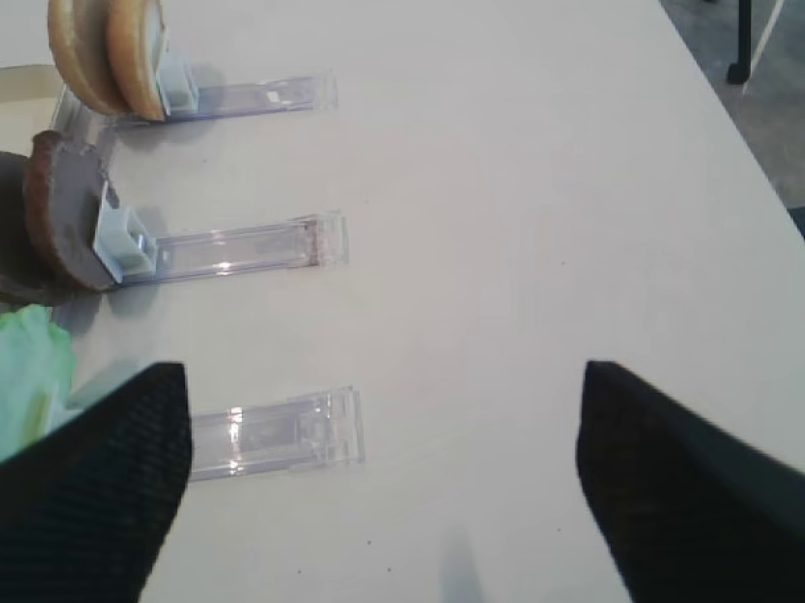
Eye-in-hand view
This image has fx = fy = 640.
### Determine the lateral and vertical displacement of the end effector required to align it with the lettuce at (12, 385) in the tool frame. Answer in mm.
Move 156 mm to the left and 78 mm down.

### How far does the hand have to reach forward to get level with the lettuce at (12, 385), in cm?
Approx. 13.4 cm.

